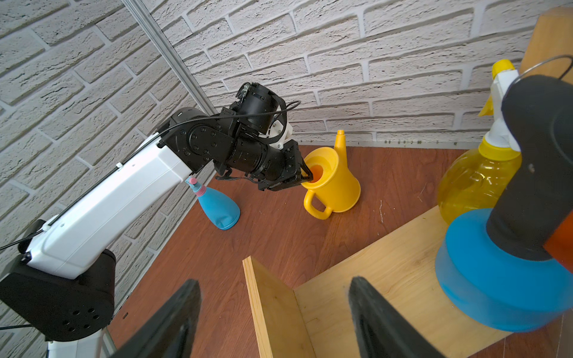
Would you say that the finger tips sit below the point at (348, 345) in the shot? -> no
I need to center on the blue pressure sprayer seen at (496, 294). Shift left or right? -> right
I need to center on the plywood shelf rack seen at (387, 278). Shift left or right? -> right
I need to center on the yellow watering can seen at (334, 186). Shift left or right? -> right
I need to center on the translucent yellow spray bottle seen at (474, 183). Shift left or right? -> right
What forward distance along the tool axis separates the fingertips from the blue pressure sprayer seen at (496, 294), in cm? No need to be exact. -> 5cm
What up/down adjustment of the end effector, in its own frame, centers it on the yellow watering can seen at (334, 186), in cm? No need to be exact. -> down: 12cm
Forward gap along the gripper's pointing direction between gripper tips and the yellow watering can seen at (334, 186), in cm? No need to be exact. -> 30cm
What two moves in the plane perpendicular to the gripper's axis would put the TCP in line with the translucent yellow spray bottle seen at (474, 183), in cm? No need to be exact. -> right: 24cm, down: 3cm
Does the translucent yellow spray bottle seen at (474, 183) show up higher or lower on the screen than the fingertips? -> higher
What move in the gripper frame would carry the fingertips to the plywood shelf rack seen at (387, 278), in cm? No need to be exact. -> right: 17cm, down: 18cm, forward: 15cm
